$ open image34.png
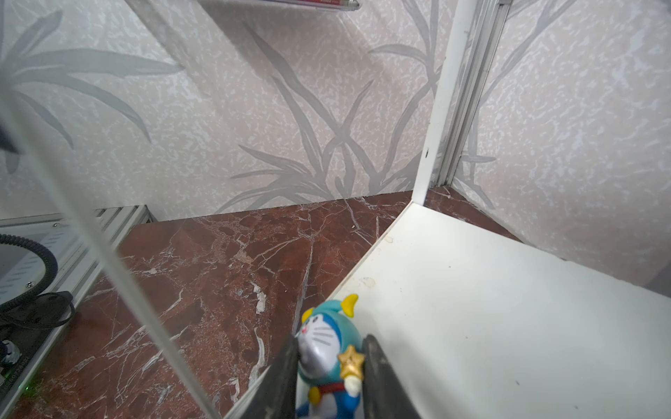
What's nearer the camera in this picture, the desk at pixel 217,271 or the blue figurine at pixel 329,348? the blue figurine
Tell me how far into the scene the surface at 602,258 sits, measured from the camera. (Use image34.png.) 36.1 cm
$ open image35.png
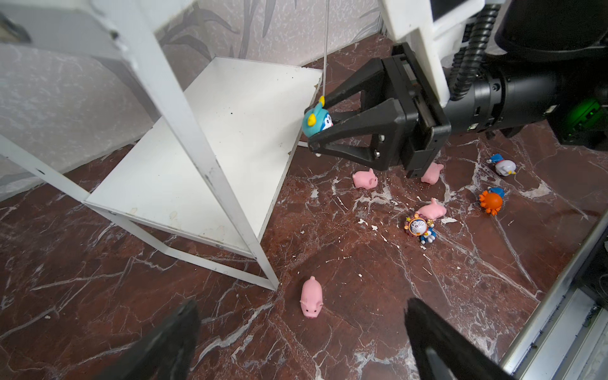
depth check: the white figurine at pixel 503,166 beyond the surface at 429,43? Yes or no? yes
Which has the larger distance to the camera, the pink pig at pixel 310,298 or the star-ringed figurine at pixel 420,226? the star-ringed figurine
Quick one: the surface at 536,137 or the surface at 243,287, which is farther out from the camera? the surface at 536,137
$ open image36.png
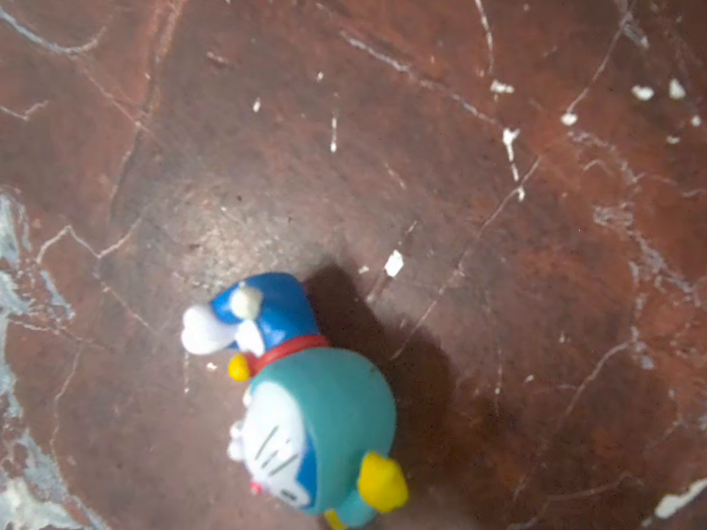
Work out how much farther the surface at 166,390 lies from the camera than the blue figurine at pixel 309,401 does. 4.0 cm
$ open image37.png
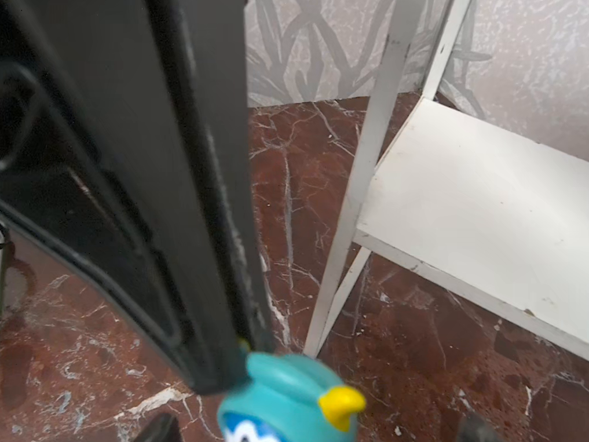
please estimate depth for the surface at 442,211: 26.6 cm
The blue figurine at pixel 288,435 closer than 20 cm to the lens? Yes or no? yes
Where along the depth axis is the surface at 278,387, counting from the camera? 7.4 cm
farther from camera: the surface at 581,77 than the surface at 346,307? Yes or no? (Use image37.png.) yes
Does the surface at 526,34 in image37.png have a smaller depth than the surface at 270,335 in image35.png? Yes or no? no
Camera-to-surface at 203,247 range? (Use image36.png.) 12.3 cm
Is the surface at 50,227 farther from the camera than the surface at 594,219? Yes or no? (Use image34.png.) yes
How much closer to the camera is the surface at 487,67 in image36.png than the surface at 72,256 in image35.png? 26.9 cm
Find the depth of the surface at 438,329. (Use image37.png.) 39.6 cm
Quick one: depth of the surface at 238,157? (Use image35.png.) 25.7 cm
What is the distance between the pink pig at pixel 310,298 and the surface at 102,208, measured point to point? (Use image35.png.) 26.7 cm
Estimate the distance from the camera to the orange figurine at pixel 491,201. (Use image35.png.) 37.4 cm
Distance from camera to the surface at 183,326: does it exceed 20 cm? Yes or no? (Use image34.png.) yes
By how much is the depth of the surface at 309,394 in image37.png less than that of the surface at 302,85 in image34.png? 39.3 cm
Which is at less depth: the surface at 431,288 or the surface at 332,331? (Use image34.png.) the surface at 332,331
